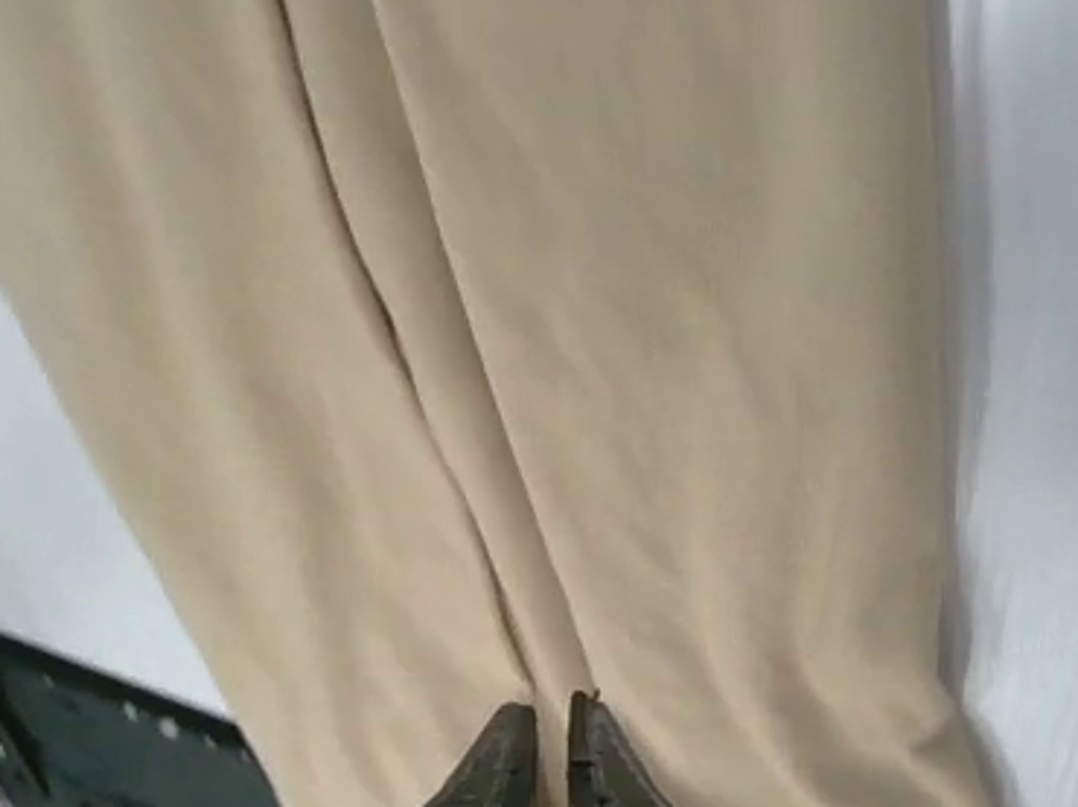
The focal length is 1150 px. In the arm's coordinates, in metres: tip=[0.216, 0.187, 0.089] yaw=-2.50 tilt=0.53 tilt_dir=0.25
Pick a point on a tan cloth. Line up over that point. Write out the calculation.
Tan cloth: at (455, 222)
Going straight down, the gripper lands at: (769, 443)
Error right in the image ≈ -0.063 m
Error up in the image ≈ 0.028 m
Image right, in the arm's axes = (cos(yaw), sin(yaw)) = (cos(-2.50), sin(-2.50)) = (-0.801, -0.598)
Image up, in the arm's axes = (-sin(yaw), cos(yaw)) = (0.598, -0.801)
Move = error right × image right + error up × image up = -0.063 × (-0.801, -0.598) + 0.028 × (0.598, -0.801) = (0.067, 0.015) m
Goal = tip + move = (0.216, 0.187) + (0.067, 0.015) = (0.283, 0.202) m
Length of the move = √(0.067² + 0.015²) = 0.069 m
Already lined up (within 0.02 m)? 0.069 ≥ 0.02, so no
